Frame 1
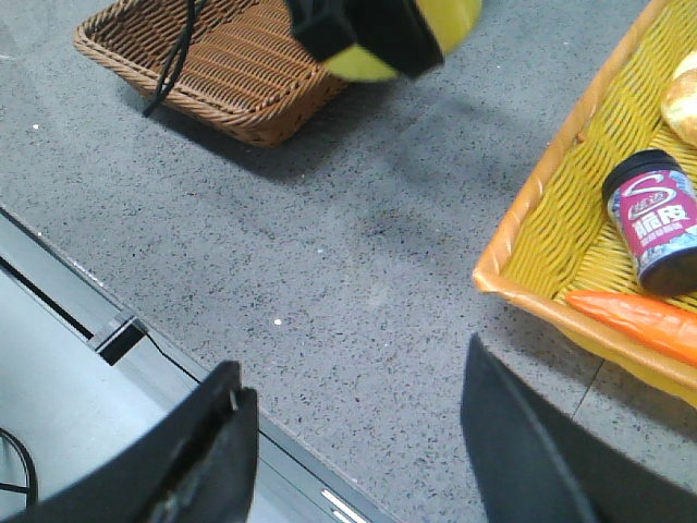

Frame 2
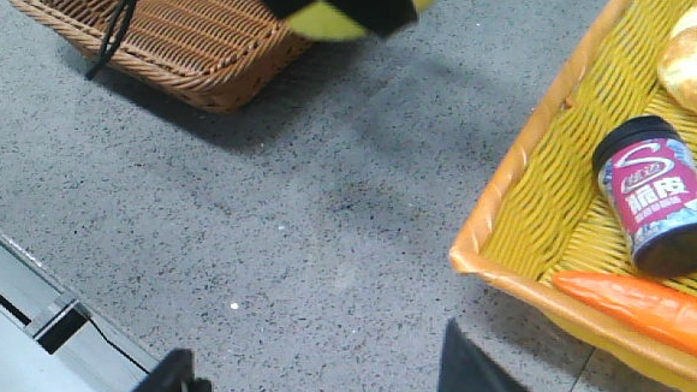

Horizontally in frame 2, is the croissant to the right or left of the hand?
right
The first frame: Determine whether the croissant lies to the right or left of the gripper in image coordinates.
right
